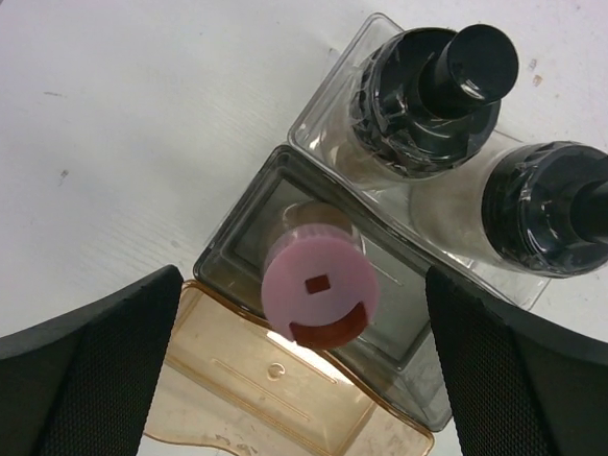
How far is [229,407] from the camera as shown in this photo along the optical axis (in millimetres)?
273

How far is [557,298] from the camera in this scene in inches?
11.22

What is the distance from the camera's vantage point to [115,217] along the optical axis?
26.0 cm

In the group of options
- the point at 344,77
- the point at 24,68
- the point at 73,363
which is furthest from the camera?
the point at 24,68

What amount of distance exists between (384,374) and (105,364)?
8.25 inches

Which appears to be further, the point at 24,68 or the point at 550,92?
the point at 550,92

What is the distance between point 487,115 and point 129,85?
211mm

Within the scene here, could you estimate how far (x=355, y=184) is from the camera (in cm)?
21.4

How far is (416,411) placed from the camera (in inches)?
8.69

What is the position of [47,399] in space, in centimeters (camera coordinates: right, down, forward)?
(-4.9, 3.2, 7.8)

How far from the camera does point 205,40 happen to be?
0.844ft

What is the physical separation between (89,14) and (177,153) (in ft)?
0.326

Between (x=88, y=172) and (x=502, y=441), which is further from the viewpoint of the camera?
(x=88, y=172)

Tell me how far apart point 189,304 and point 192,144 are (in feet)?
0.332

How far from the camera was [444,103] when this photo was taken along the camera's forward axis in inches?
5.45

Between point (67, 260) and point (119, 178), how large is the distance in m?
0.061

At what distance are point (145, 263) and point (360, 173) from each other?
0.153 meters

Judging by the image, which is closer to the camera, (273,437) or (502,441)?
(502,441)

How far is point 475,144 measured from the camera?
0.519ft

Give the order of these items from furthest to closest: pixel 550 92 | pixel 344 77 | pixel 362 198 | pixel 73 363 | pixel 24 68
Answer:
pixel 550 92, pixel 24 68, pixel 362 198, pixel 344 77, pixel 73 363

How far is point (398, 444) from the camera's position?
9.35 inches

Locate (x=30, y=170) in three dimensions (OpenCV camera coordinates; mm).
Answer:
(-169, -35, 255)

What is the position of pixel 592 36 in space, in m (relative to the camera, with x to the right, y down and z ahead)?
(0.201, -0.134, 0.272)
